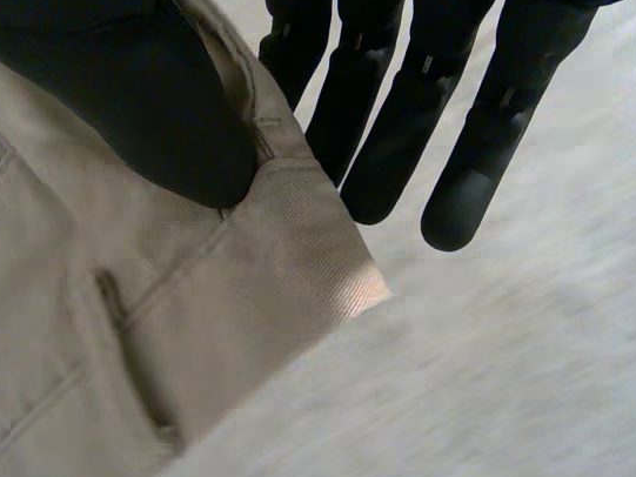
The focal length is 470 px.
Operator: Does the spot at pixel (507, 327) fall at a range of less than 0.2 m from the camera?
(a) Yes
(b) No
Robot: b
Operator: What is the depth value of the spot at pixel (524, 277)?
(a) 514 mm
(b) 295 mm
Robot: a
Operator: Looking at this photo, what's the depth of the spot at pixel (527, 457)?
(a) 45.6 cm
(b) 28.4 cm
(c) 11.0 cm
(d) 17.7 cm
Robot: a
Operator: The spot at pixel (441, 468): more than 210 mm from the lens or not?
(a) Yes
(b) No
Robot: a
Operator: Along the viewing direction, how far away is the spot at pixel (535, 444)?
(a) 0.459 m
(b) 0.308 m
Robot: a
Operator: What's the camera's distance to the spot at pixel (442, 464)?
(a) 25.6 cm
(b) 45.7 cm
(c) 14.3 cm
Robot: b
